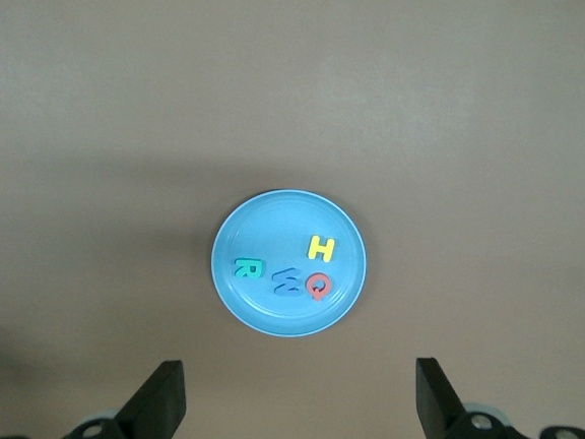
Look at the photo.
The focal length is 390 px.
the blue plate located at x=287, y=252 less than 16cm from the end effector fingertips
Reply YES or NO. NO
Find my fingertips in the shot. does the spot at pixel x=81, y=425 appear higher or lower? lower
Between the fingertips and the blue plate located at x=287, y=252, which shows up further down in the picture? the fingertips
